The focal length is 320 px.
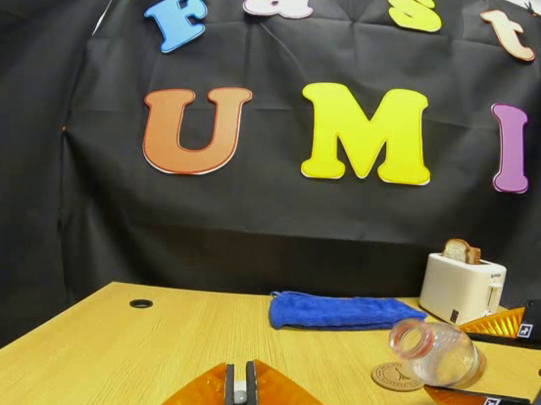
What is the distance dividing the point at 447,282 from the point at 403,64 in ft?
2.32

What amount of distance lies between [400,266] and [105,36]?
1.27m

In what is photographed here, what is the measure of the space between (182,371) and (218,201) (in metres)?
0.51

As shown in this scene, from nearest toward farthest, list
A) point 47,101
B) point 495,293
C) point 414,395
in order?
point 414,395
point 495,293
point 47,101

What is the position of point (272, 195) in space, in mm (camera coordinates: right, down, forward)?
(7, -22, 797)

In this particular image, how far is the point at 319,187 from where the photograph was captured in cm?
79.3

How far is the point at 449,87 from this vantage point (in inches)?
30.79

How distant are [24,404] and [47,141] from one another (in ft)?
2.69

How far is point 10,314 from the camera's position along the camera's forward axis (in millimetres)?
589

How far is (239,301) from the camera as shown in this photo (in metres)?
0.71

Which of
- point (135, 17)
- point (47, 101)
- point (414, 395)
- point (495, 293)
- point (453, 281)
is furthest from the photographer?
point (135, 17)

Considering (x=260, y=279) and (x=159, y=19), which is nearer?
(x=260, y=279)

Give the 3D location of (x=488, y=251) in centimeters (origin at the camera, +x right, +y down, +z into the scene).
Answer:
(62.8, 13.5, 72.7)

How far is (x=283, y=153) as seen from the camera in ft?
2.68

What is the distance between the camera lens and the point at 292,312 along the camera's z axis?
0.61 meters

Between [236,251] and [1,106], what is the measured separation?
81.3cm

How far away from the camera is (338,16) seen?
2.824 ft

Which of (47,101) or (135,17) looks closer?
(47,101)

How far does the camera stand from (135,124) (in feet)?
2.78

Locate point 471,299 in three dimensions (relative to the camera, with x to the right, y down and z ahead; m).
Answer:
(0.422, 0.209, 0.519)

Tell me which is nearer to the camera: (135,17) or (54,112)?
(54,112)

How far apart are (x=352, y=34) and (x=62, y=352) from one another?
3.801 ft

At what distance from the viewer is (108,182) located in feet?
2.67
